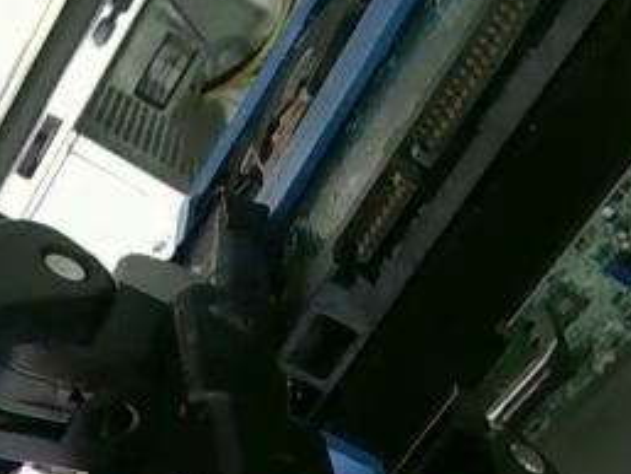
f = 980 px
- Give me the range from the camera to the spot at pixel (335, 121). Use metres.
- roughly 0.151 m
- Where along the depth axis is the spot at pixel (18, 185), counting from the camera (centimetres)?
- roughly 35.4 cm
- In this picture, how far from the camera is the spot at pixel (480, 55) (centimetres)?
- roughly 11.9 cm
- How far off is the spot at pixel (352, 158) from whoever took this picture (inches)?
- roughly 5.5 in
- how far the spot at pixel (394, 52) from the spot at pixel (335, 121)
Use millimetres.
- roughly 13 mm
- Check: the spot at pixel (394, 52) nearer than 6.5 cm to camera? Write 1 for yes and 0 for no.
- 0
